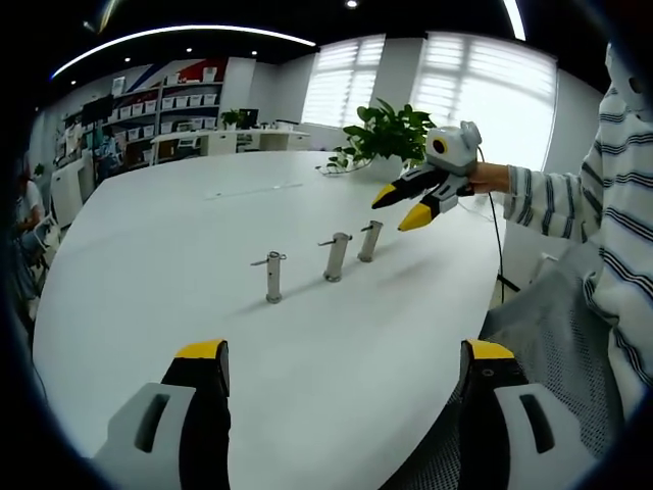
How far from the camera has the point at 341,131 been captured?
10.339 ft

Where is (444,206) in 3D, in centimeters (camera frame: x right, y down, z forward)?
(14.7, -6.1, 27.9)

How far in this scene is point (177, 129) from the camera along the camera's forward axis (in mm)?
3052

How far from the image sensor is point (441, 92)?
6.170 feet

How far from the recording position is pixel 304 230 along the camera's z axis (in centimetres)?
39.5

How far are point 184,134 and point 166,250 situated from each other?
313.9cm

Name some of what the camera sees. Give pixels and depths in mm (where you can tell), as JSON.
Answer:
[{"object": "potted plant", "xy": [388, 133], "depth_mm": 738}, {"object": "grey mesh chair", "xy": [551, 337]}]

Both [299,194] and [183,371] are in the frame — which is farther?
[299,194]

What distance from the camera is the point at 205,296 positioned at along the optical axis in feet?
0.710

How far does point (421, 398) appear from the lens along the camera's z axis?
6.42 inches

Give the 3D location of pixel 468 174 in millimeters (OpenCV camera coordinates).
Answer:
(194, -114, 272)

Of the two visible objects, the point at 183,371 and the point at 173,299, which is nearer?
the point at 183,371

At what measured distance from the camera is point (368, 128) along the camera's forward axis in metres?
0.847

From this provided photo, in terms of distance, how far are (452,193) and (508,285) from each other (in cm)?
242.2

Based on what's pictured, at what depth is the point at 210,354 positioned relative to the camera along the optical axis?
0.262ft

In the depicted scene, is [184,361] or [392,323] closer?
[184,361]

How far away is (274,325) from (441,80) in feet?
9.717

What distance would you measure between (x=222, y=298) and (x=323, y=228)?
24.2 cm
